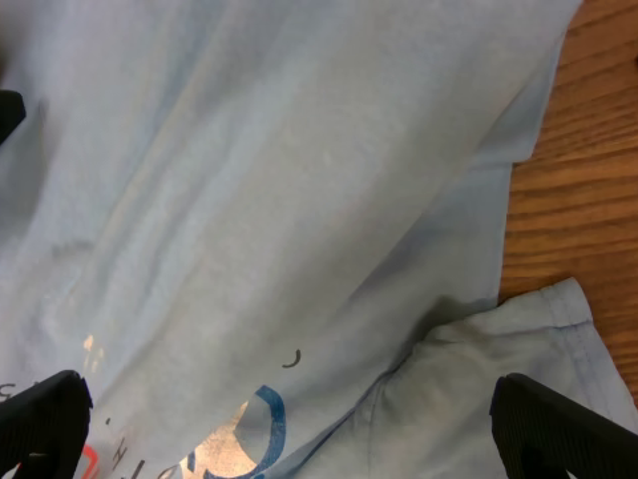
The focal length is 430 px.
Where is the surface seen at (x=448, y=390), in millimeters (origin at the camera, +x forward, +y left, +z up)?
(212, -62, -73)

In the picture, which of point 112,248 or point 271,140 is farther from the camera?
point 112,248

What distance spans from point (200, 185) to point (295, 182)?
51mm

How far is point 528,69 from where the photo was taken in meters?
0.19

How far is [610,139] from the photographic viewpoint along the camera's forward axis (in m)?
0.19

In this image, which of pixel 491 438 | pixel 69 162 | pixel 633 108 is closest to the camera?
pixel 633 108

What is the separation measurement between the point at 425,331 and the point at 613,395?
8.4 cm

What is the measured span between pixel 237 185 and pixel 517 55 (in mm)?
139

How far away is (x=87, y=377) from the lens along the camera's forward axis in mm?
251

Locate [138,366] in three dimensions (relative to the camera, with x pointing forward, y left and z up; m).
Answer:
(0.243, 0.104, -0.074)

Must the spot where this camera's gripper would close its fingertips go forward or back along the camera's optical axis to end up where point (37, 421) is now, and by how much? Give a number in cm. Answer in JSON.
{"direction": "back", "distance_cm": 2.1}

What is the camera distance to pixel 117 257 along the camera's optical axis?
23.6 cm

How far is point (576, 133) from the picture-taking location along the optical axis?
0.617 ft

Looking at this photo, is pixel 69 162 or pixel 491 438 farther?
pixel 69 162

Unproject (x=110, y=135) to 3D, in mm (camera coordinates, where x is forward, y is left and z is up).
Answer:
(227, 113, 57)

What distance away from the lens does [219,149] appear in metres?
0.22

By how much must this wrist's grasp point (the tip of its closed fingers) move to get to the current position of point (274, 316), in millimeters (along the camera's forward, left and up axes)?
(129, 17, -5)

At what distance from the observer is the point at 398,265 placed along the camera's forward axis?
0.21 meters

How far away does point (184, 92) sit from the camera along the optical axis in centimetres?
21.6

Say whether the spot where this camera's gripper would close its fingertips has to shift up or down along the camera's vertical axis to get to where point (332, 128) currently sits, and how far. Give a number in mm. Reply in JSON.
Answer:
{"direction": "up", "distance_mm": 87}

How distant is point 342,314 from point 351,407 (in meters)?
0.05

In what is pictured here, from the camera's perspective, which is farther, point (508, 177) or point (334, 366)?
point (334, 366)

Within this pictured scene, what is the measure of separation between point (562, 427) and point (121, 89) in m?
0.23

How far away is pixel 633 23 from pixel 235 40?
0.17 m

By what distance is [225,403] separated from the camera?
0.24 meters

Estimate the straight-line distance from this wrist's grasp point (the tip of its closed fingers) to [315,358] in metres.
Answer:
0.13

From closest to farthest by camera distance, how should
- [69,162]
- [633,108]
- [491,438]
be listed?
1. [633,108]
2. [491,438]
3. [69,162]
